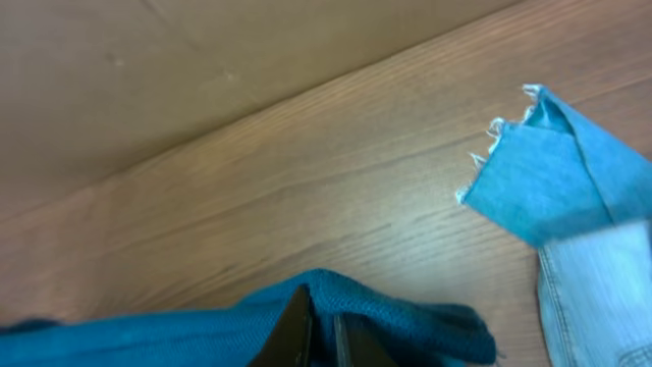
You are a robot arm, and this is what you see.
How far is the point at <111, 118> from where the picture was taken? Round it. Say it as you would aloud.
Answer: Twenty-one inches.
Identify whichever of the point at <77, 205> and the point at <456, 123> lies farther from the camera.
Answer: The point at <77, 205>.
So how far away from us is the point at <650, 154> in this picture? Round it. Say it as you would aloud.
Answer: Fourteen inches.
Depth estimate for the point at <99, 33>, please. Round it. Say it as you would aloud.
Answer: Sixteen inches.
